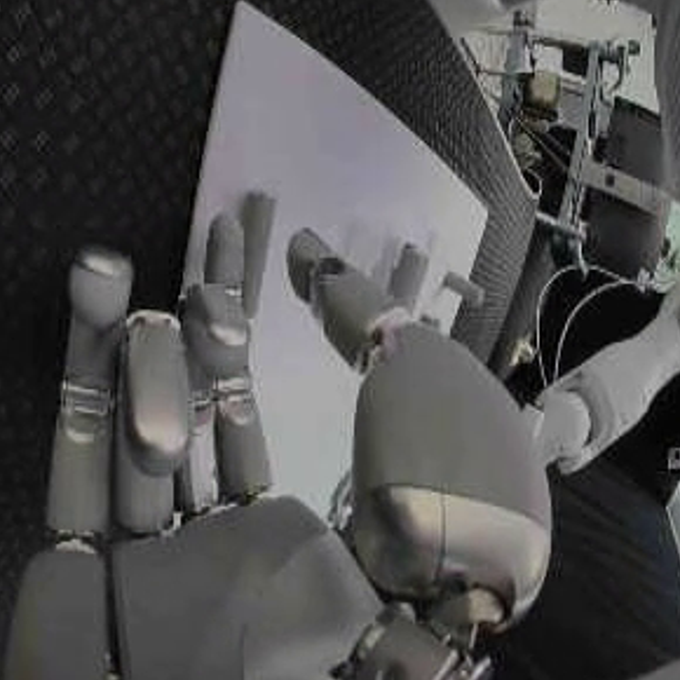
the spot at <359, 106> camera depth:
6.7 inches
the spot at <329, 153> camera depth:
6.6 inches
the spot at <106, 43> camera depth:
2.8 inches
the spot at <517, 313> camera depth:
56.4 inches
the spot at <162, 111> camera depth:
3.9 inches
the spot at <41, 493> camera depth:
4.4 inches
